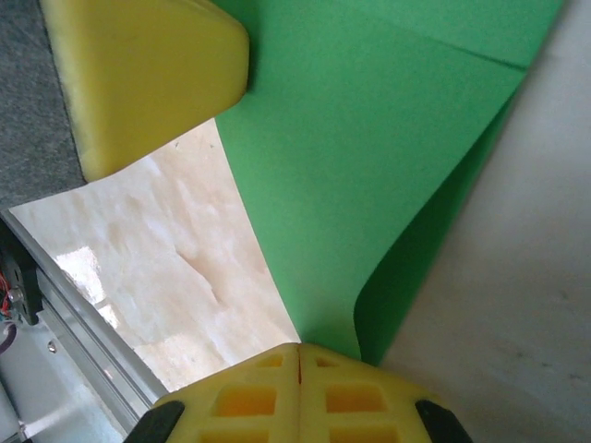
Looking at the paper at (369, 138) and the spot at pixel (223, 219), the camera sits closer to the paper at (369, 138).
The depth of the spot at pixel (314, 194) is 0.080 m.
Taking depth into account, the paper at (369, 138) and the spot at pixel (351, 209) are 0.015 m apart.
From the look of it, the spot at pixel (208, 409) is 0.062 m from the camera.
Between the spot at pixel (82, 289) and the spot at pixel (311, 292), the nearer to the camera turns out to be the spot at pixel (311, 292).
Weighing the spot at pixel (586, 179) against the spot at pixel (351, 209) for camera distance, the nearer is the spot at pixel (586, 179).
